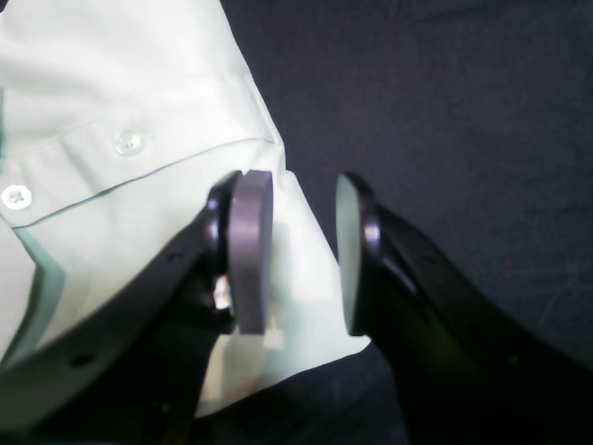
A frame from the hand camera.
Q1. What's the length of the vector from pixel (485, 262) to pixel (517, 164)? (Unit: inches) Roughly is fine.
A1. 2 inches or so.

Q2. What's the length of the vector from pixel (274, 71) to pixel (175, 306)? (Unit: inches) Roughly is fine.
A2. 6 inches or so.

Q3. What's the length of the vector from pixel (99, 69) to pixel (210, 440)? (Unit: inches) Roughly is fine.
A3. 8 inches or so.

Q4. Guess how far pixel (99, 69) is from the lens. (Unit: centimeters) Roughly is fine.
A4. The depth is 18 centimeters.

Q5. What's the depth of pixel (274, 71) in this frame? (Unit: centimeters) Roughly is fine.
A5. About 20 centimeters.

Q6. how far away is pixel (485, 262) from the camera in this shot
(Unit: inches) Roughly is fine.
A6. The camera is 8 inches from pixel (485, 262).

